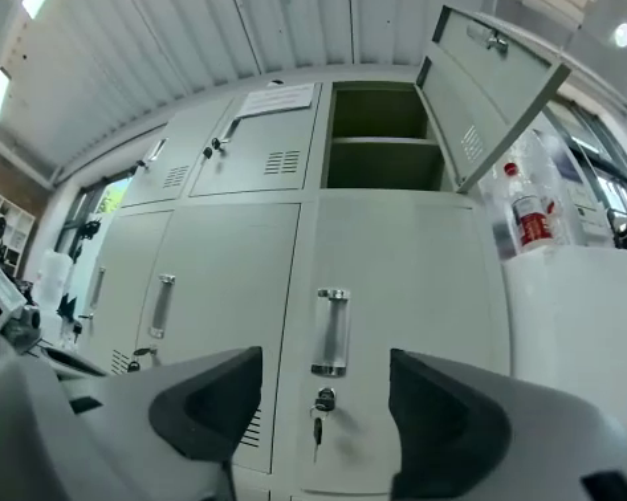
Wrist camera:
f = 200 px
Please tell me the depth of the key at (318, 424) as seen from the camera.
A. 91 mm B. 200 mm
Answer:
B
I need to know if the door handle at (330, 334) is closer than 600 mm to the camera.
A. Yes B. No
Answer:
A
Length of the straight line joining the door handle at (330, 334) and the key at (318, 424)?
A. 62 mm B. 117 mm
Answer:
B
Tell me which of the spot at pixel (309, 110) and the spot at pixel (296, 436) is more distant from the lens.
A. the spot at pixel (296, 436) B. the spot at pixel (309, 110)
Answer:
B
